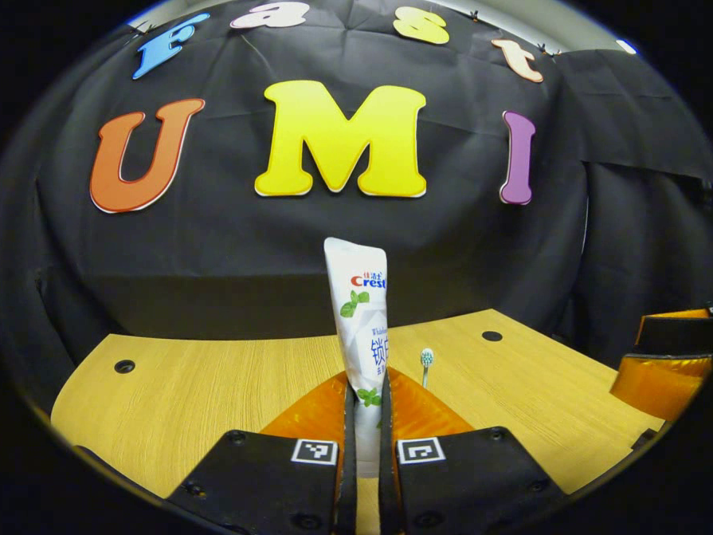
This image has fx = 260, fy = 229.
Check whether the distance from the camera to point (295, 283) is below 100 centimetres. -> yes
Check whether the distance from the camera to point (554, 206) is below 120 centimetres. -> yes
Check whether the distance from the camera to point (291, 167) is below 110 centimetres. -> yes
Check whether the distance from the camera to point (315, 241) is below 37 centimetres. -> no
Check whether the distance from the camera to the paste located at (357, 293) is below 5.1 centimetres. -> no
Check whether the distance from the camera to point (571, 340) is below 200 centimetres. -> yes
